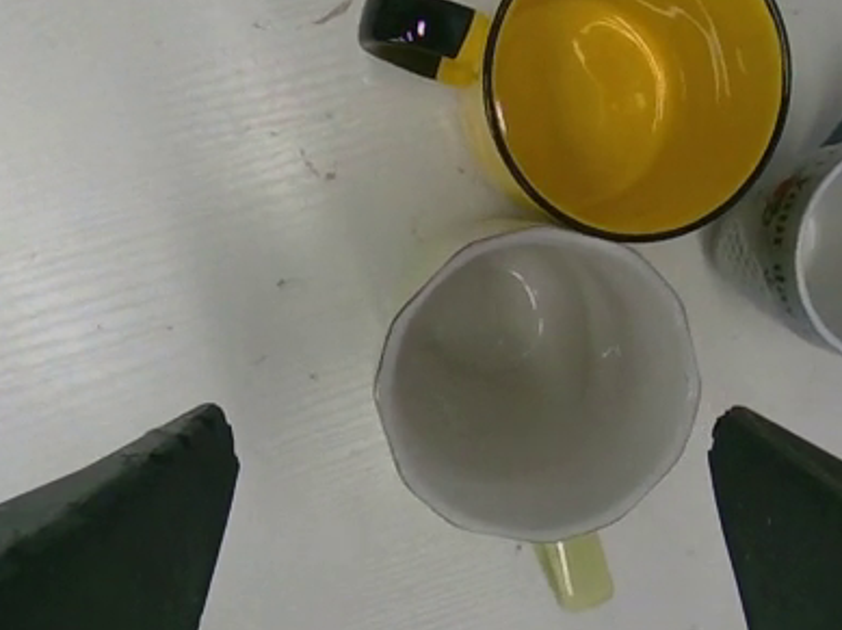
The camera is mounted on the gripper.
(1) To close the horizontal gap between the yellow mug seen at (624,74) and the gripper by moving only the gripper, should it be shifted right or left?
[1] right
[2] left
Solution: [1] right
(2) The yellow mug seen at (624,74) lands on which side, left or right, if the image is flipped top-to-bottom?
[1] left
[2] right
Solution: [2] right
